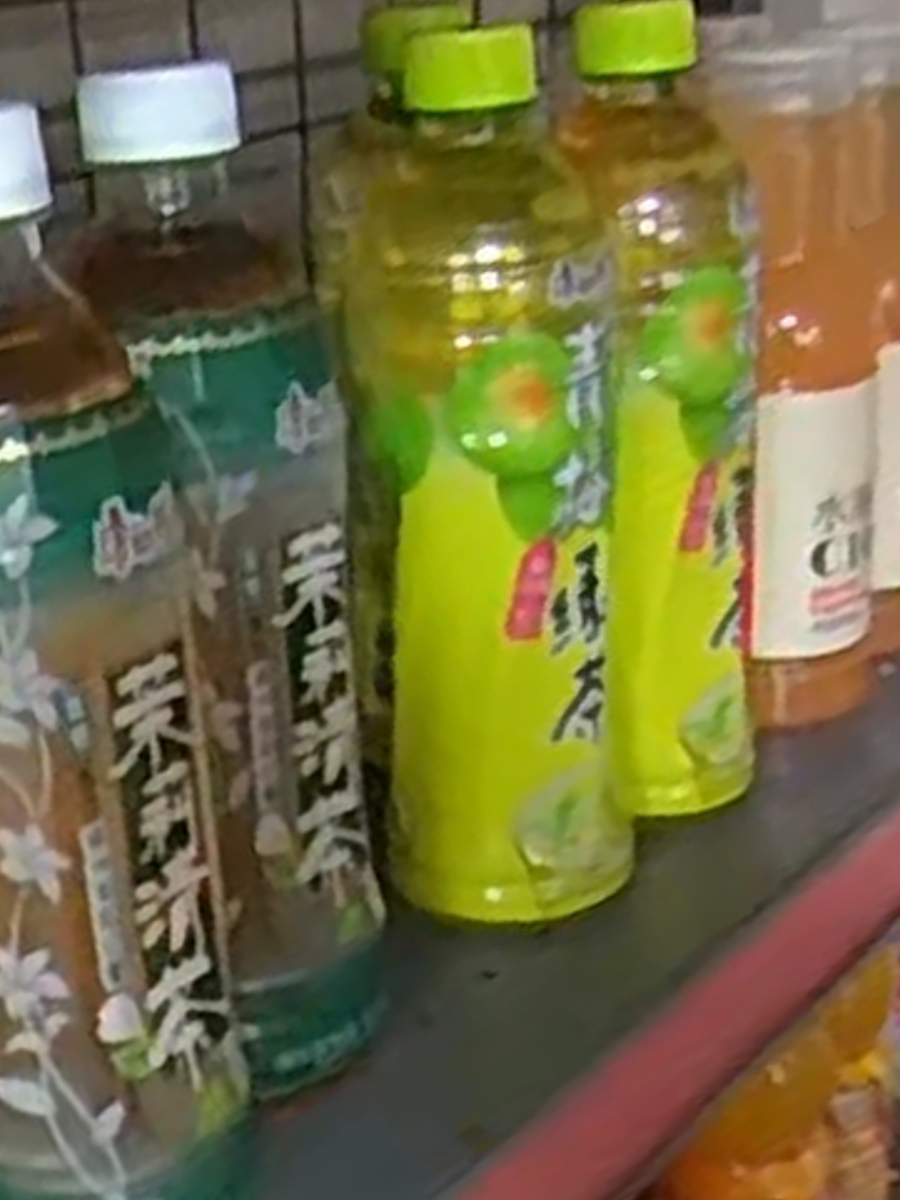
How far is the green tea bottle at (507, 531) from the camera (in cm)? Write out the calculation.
Edge pixels: (467, 28), (501, 926)
Actual size: about 22.2 cm
Apparent size = sqrt((501 - 467)^2 + (926 - 28)^2) = 899 px
Focal length: about 1890 px
Distance = focal length * actual size / apparent size = 1890 * 22.2 / 899 = 46.7 cm
